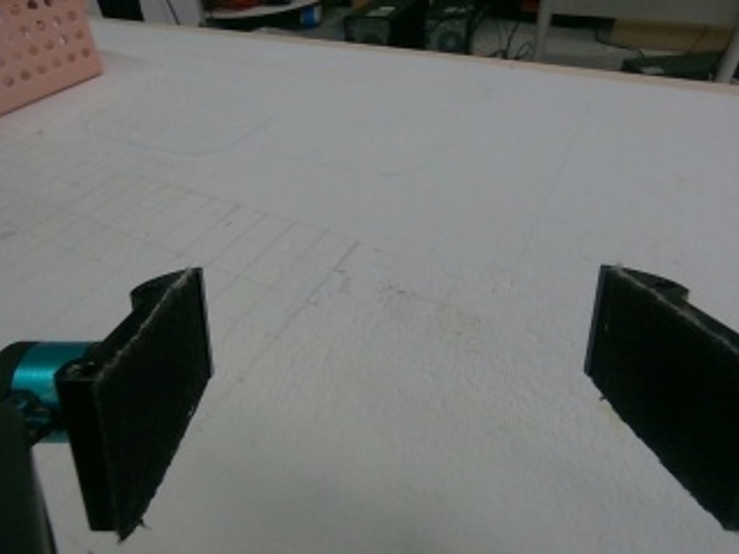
What's the as-the-crow-flies distance from point (633, 49) to point (398, 98)? Report lengths in centimeters. A rough figure will do. Answer in JSON.
=> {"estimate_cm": 223}
Which has the larger depth value, point (585, 400) or point (633, 49)? Answer in JSON.
=> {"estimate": "point (633, 49)"}
Looking at this photo, is point (398, 98) or point (176, 423) farther from where the picture was taken? Answer in JSON.
=> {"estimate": "point (398, 98)"}
What distance is point (486, 289) from the camera at? Report lengths in centimeters. A rough figure will do. Answer in JSON.
=> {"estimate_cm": 22}
What's the range from the camera to point (622, 243)? Report lengths in centimeters. A rough figure will do. Answer in JSON.
=> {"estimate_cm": 24}
If you measured straight from point (176, 423) to point (386, 243) with a ruler, what would you get? Report lengths in centimeters. A rough figure will do. Answer in JSON.
=> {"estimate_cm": 18}
How far back from the lens is point (386, 243)? Report lengths in centimeters. A rough figure will do. Answer in JSON.
=> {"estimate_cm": 25}
